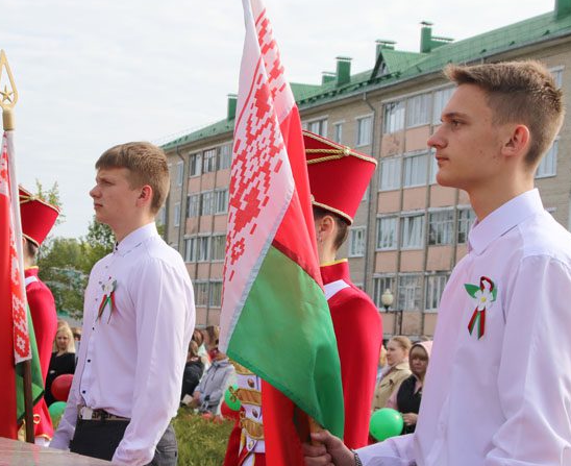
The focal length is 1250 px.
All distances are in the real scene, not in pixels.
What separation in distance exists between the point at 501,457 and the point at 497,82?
1.10 metres

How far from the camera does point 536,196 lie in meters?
3.55

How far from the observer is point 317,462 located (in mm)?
3834

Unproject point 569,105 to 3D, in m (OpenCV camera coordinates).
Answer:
(10.15, -4.54, 44.37)

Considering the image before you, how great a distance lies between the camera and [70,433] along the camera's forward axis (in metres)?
5.72

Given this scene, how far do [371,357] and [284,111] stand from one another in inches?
39.9

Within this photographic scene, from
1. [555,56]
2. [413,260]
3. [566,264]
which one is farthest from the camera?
[413,260]

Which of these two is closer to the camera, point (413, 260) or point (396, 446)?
point (396, 446)

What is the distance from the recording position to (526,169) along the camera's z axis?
357 cm

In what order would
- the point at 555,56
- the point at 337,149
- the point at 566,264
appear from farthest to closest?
the point at 555,56
the point at 337,149
the point at 566,264

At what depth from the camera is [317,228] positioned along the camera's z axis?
502cm

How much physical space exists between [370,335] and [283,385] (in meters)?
1.00

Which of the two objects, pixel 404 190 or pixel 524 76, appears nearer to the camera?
pixel 524 76

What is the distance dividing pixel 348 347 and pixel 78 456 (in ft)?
3.48

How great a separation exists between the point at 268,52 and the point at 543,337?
1628 mm

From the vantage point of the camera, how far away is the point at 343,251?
59.4 meters

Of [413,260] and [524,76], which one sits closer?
[524,76]

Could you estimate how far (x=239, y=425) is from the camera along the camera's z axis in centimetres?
509

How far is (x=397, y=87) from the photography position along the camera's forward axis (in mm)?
55003

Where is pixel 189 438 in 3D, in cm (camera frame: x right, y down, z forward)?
(-97, 206, 1257)

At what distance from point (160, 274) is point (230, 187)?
145 cm

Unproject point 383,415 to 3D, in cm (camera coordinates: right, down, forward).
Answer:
(88, 162, 1110)

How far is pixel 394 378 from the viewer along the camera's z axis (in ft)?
44.0
